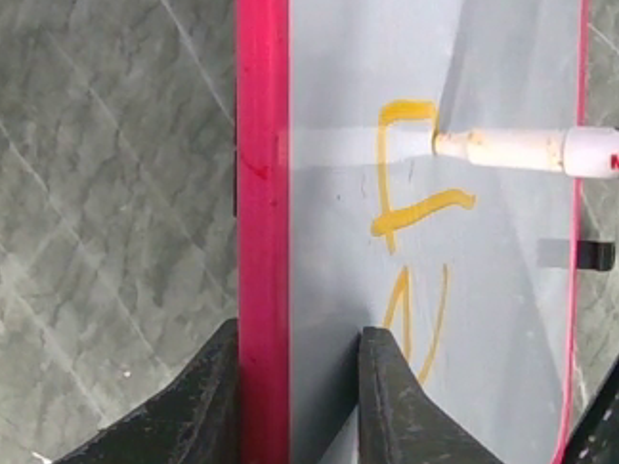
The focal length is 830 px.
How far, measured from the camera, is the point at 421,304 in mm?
171

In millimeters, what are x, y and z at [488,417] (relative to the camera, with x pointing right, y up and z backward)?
(50, -51, -225)

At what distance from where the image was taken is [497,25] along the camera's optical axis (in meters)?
0.214

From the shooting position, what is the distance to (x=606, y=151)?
153 mm

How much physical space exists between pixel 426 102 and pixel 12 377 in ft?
0.678

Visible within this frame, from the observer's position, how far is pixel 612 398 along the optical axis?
1.334 ft

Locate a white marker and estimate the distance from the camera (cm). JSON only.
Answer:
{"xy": [608, 144], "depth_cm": 15.3}

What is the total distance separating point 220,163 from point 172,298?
5.6cm

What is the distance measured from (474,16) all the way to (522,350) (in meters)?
0.111

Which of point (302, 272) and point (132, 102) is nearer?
point (302, 272)

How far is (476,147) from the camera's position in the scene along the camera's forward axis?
177 mm

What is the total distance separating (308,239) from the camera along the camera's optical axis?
0.123 metres

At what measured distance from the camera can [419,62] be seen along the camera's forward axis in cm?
16.5

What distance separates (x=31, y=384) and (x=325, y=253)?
0.214 metres

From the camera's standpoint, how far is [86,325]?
0.313 meters

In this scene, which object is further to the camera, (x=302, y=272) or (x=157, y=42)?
(x=157, y=42)

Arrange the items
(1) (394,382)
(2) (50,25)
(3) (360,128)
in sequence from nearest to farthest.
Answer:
(1) (394,382), (3) (360,128), (2) (50,25)

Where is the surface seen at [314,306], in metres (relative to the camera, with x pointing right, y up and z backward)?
(0.001, -0.011, -0.126)
